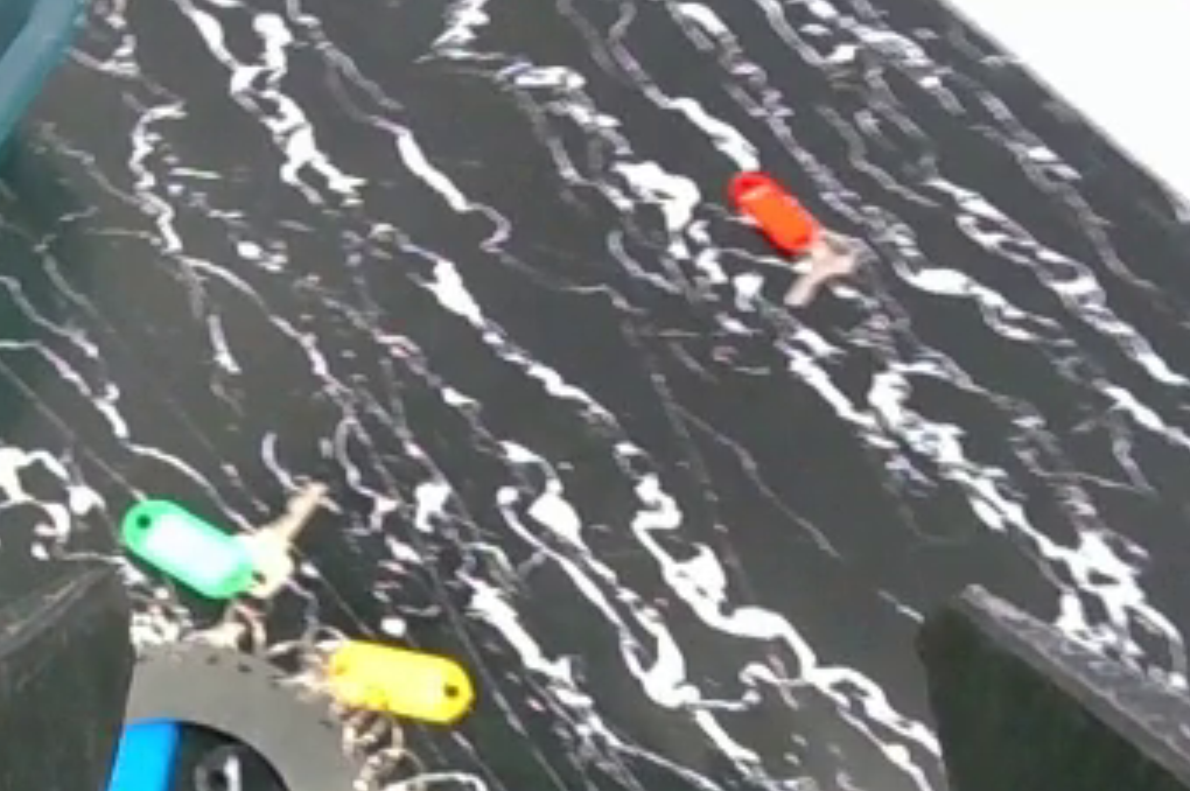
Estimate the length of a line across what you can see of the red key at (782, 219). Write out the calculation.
Real span: about 4.7 cm
Opposite edges: (738, 175), (807, 244)
Span in pixels = sqrt((807 - 738)^2 + (244 - 175)^2) = 98 px
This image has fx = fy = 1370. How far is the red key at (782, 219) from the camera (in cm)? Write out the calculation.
Depth = focal length * real span / span in pixels = 1370 * 4.7 / 98 = 65.7 cm
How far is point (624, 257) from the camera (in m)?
0.604
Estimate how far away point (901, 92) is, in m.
0.718
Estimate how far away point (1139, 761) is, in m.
0.095
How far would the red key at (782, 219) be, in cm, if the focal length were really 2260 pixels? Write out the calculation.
Depth = focal length * real span / span in pixels = 2260 * 4.7 / 98 = 108.4 cm
